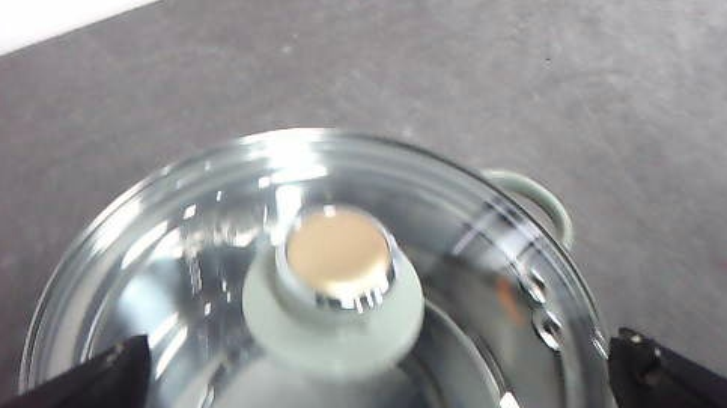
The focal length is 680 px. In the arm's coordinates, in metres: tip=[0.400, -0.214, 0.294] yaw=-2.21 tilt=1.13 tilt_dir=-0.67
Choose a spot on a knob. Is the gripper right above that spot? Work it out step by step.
Knob: at (334, 283)
Going straight down, the gripper lands: below the picture
Offset right in the picture ≈ -0.012 m
Offset up in the picture ≈ 0.080 m
Picture right, in the arm's axes = (cos(yaw), sin(yaw)) = (cos(-2.21), sin(-2.21)) = (-0.597, -0.803)
Picture up, in the arm's axes = (-sin(yaw), cos(yaw)) = (0.803, -0.597)
Move = offset right * picture right + offset up * picture up = -0.012 * (-0.597, -0.803) + 0.080 * (0.803, -0.597) = (0.071, -0.038) m
New position = tip + move = (0.400, -0.214) + (0.071, -0.038) = (0.471, -0.252) m
Distance to move = sqrt(0.071^2 + (-0.038)^2) = 0.081 m
Lined up (within 0.02 m)? 0.081 >= 0.02, so no
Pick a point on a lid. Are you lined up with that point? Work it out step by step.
Lid: at (328, 353)
Going straight down, the gripper lands: below the picture
Offset right in the picture ≈ -0.014 m
Offset up in the picture ≈ 0.067 m
Picture right, in the arm's axes = (cos(yaw), sin(yaw)) = (cos(-2.21), sin(-2.21)) = (-0.597, -0.803)
Picture up, in the arm's axes = (-sin(yaw), cos(yaw)) = (0.803, -0.597)
Move = offset right * picture right + offset up * picture up = -0.014 * (-0.597, -0.803) + 0.067 * (0.803, -0.597) = (0.062, -0.029) m
New position = tip + move = (0.400, -0.214) + (0.062, -0.029) = (0.462, -0.243) m
Distance to move = sqrt(0.062^2 + (-0.029)^2) = 0.068 m
Lined up (within 0.02 m)? 0.068 >= 0.02, so no
